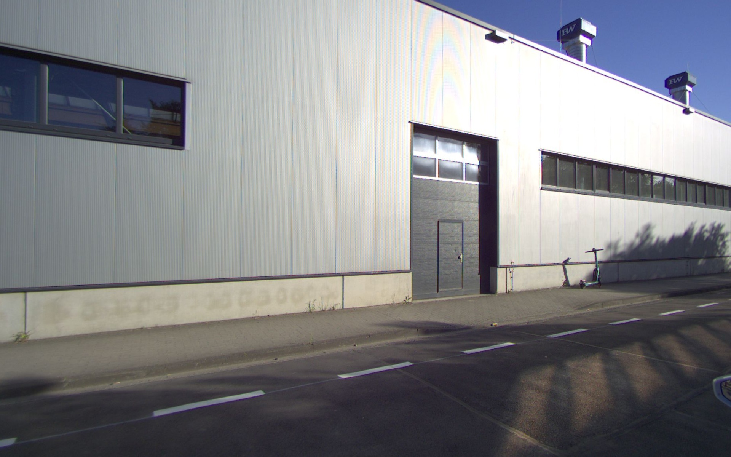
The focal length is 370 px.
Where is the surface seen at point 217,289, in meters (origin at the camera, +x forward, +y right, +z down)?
(6.96, -2.81, 1.04)

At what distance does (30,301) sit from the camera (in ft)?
18.4

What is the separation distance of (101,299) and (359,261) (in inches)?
188

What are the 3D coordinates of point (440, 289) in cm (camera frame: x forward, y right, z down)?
(1006, 195, 151)

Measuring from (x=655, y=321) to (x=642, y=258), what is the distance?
10321 millimetres

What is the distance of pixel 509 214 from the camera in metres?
11.0

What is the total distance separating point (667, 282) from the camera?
41.0 ft

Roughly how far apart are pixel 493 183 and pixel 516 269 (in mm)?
2604

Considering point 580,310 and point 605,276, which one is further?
point 605,276

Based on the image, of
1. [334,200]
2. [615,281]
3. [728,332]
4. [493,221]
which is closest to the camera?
[728,332]

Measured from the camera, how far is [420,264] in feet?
31.7

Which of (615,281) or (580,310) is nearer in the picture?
(580,310)

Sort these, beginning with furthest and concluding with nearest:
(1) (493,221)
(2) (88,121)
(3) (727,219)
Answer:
1. (3) (727,219)
2. (2) (88,121)
3. (1) (493,221)

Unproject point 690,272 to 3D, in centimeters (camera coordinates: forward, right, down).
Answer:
(1564, 1344, 165)

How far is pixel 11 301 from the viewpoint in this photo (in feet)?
18.0

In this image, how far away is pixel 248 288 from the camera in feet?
23.7

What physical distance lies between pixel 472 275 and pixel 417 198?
279 cm

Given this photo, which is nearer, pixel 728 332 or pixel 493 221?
pixel 728 332

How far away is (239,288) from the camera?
7118 mm

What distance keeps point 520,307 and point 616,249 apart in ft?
25.7

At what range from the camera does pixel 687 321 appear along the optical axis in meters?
6.57

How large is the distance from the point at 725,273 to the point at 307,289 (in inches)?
712

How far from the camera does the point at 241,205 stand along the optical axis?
7.14 m
